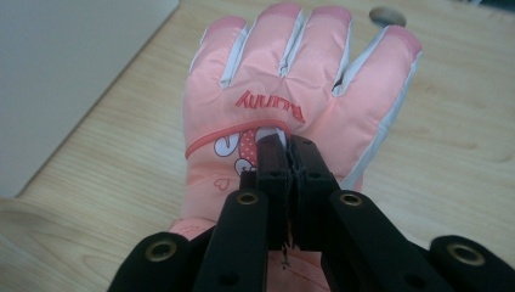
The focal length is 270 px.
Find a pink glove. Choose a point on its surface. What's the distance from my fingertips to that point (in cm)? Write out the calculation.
Where the fingertips would meet: at (277, 161), depth ≈ 11.2 cm
Pink glove: at (272, 83), depth ≈ 12.8 cm
Forward = object depth - fingertip depth = 12.8 - 11.2 = 1.6 cm
Right of the fingertips ≈ -0.1 cm
Down from the fingertips ≈ -3.7 cm
Total distance = sqrt(forward^2 + right^2 + down^2) = sqrt(1.6^2 + (-0.1)^2 + (-3.7)^2) = 4.0 cm
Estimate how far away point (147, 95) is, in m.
0.274
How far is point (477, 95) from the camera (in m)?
0.298
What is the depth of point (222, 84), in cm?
13.3
